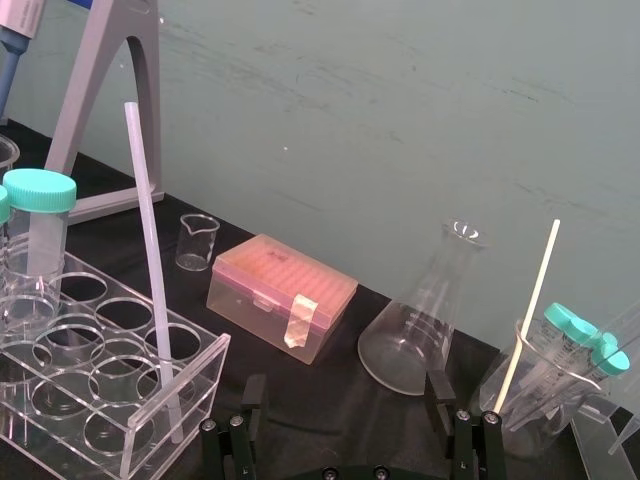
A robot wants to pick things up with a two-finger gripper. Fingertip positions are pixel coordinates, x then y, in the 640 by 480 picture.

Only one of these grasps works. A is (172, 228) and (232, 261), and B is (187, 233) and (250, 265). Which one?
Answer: A

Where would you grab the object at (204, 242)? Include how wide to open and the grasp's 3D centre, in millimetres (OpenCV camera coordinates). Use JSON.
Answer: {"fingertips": [[165, 241], [224, 252]], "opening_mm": 60, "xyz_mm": [-136, 1, 418]}

